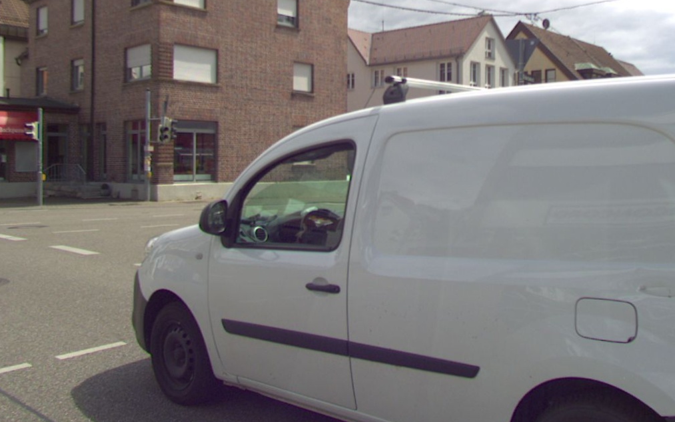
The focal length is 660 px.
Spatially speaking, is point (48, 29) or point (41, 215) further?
point (48, 29)

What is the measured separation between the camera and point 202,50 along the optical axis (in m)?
27.1

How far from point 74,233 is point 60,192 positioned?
49.7 feet

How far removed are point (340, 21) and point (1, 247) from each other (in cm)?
2326

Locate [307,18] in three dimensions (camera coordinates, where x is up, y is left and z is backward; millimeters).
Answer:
(8874, 1403, -30914)

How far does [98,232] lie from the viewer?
15.4 metres

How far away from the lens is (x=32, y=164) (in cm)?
2937

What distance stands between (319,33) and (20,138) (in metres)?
13.8

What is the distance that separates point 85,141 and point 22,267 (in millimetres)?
22484

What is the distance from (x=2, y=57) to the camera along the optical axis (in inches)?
1687

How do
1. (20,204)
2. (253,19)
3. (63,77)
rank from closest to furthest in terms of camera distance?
(20,204)
(253,19)
(63,77)

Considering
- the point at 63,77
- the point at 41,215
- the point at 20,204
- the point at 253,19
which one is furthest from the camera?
the point at 63,77

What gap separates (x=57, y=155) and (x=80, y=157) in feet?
6.82

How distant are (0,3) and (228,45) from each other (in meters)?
25.6

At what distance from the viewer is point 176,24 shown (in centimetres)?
2604

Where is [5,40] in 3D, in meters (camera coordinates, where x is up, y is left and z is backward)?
(10.67, 21.20, -42.86)

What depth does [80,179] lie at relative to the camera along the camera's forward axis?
30756 mm

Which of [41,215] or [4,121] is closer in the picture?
[41,215]

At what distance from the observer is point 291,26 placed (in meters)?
30.9

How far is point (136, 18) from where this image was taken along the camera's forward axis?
26601 mm

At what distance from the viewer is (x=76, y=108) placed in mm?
30507

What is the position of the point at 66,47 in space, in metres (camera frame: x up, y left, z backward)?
(7.44, 12.59, -31.14)

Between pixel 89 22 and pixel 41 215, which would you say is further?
pixel 89 22
